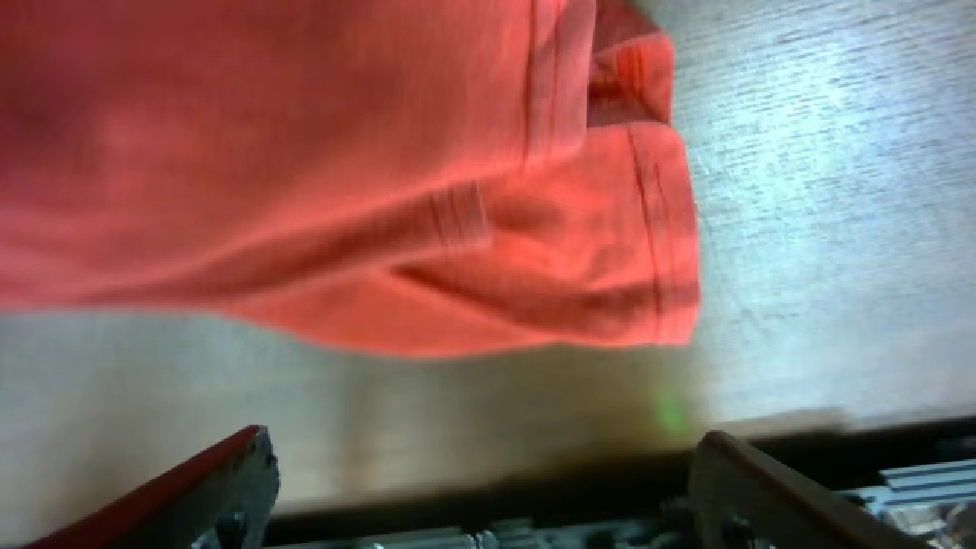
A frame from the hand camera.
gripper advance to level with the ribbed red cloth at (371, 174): 6.1 cm
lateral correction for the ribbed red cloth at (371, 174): left
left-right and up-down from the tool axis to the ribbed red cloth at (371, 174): left 3.1 cm, up 4.0 cm
